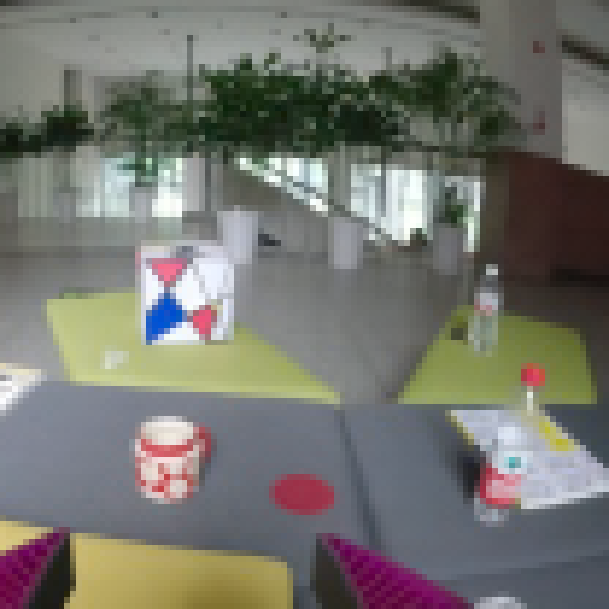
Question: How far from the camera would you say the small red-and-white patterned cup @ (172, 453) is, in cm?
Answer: 63.4cm

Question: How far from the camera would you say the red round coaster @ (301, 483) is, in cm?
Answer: 73.3cm

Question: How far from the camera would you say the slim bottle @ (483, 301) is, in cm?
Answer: 133.9cm

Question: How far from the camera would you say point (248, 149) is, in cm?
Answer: 385.4cm

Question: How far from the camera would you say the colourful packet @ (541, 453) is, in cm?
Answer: 84.2cm

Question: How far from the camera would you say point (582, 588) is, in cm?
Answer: 53.5cm

